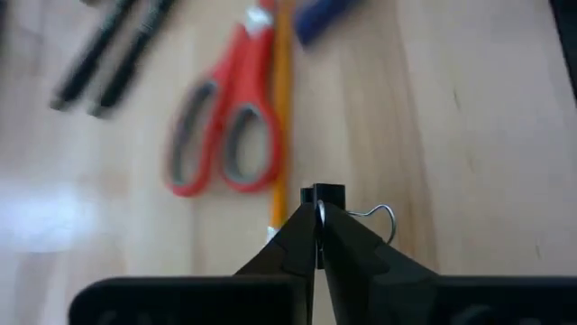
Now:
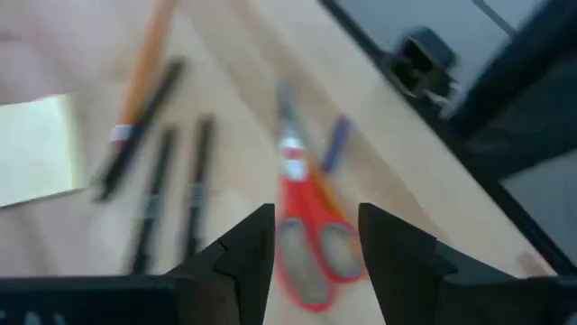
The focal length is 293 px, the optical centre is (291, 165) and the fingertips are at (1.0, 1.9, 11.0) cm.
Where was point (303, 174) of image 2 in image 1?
[261, 27]
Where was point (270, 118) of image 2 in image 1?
out of view
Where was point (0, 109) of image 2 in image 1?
out of view
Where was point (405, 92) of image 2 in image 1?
out of view
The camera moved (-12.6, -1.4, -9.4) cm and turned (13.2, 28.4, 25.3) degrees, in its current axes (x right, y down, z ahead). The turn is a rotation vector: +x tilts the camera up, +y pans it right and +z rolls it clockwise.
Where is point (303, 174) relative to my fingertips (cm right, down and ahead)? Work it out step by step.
In image 1: (261, 27)
Lens distortion: small
With the camera's turn undone = (261, 27) rotated by (-13.2, -28.4, -25.3) degrees = (50, 144)
Disparity in x = 50 - 303 = -253 px
Pixels from centre = 50 - 291 = -241 px
Depth = (focal length × move right - pixels from centre × move ahead) / disparity = (293 × (-12.6) - (-241) × (-9.4)) / (-253) = (-3691.8 - 2265.4) / (-253) = -5957.2 / (-253) = 23.5 cm
Right of the camera = (x - centre x) × depth / focal length = (303 - 291) × 23.5 / 293 = 1.0 cm
Down from the camera = (y - centre y) × depth / focal length = (174 - 165) × 23.5 / 293 = 0.7 cm
Offset = (right, down, depth) - fingertips = (1.0, 0.7, 23.5) - (1.0, 1.9, 11.0) = (0.0, -1.2, 12.5) cm
If I closed now, would that point be between the fingertips? no
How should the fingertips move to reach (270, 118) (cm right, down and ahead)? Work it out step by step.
In image 1: out of view, so can't triangulate
Depth by eye ≈ 26.2 cm
Right of the camera = (x - centre x) × depth / focal length = (270 - 291) × 26.2 / 293 = -1.9 cm
Down from the camera = (y - centre y) × depth / focal length = (118 - 165) × 26.2 / 293 = -4.2 cm
Offset = (right, down, depth) - fingertips = (-1.9, -4.2, 26.2) - (1.0, 1.9, 11.0) = (-2.9, -6.1, 15.2) cm
If I closed now, would that point be between the fingertips? no
